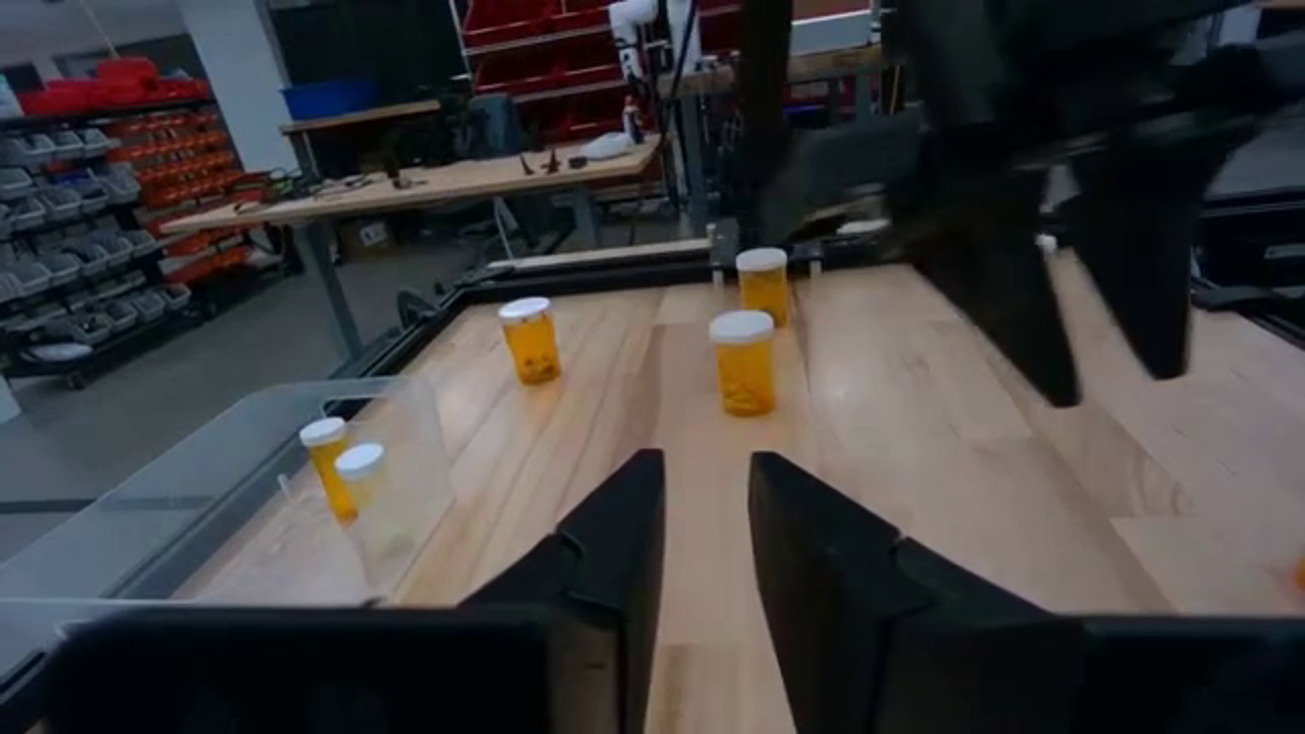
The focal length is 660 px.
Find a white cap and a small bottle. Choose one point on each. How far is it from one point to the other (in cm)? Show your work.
White cap: at (741, 327), depth: about 46.0 cm
Small bottle: at (323, 435), depth: about 40.4 cm
Offset across the image: about 27.3 cm
Depth offset = 46.0 - 40.4 = 5.6 cm
Distance = sqrt(offset across the image^2 + depth offset^2) = sqrt(27.3^2 + 5.6^2) = 27.9 cm
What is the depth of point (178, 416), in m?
2.744
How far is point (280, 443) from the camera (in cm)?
46.3
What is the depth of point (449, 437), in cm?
51.0
